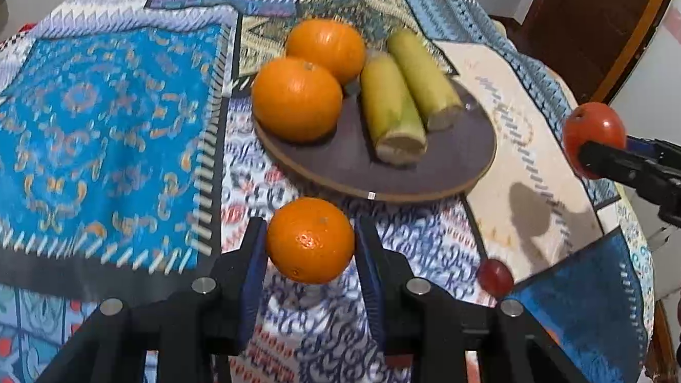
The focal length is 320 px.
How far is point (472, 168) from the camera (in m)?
0.20
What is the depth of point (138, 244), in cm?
16.4
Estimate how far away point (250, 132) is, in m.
0.22
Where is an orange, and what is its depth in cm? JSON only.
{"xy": [311, 240], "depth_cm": 10.3}
